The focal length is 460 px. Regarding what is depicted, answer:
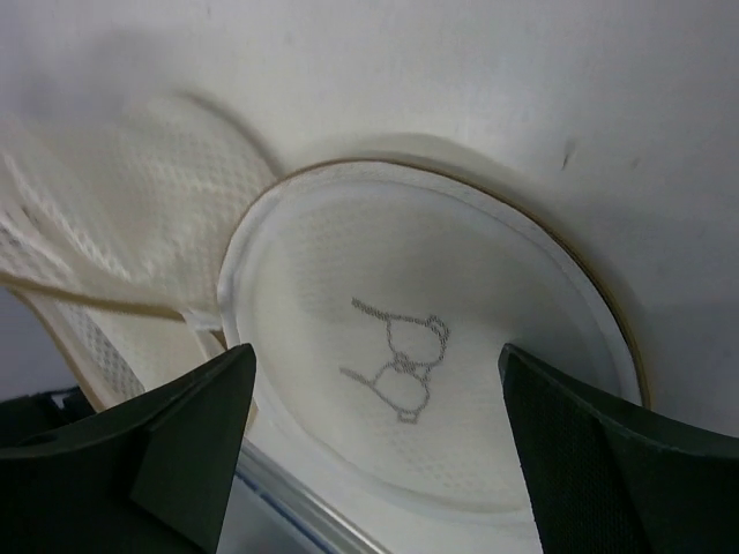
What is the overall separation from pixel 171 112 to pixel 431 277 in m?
0.130

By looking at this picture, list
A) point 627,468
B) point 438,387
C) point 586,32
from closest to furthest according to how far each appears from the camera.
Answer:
1. point 627,468
2. point 586,32
3. point 438,387

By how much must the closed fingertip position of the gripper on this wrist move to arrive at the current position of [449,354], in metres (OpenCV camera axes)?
(0.026, 0.007, 0.010)

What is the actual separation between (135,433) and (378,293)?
9.9 centimetres

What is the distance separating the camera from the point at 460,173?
13.1cm

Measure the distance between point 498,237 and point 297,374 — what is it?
131 mm

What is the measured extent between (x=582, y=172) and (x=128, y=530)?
0.119 metres

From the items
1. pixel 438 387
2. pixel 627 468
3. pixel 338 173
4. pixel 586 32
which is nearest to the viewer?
pixel 627 468

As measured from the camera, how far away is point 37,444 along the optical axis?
65 millimetres

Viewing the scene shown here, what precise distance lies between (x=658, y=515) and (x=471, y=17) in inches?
4.29

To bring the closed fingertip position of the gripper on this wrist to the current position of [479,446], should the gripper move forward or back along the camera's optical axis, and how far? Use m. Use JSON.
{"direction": "forward", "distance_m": 0.024}

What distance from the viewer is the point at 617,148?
10.3cm

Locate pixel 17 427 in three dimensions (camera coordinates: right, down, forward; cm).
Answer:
(-31.6, 12.5, 39.2)

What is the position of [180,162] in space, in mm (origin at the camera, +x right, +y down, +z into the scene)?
(-80, -49, 181)

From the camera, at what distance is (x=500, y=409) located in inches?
6.23

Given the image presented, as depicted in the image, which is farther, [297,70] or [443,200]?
[297,70]

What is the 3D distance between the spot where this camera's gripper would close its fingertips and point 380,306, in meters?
0.019

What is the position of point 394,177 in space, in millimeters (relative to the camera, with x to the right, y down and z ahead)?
(5, -32, 137)

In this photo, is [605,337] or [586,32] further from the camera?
[605,337]

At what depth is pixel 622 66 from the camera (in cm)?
9.5

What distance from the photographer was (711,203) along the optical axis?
0.096 m

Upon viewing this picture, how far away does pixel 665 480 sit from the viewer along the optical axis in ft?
0.201

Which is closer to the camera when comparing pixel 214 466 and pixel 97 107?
pixel 214 466

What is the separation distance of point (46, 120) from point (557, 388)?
15.22 inches

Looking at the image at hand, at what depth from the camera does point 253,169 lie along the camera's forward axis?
18.1cm

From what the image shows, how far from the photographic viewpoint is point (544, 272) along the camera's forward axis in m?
0.124

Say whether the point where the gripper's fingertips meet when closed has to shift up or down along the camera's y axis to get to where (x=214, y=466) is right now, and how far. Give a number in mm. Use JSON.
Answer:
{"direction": "down", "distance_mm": 26}
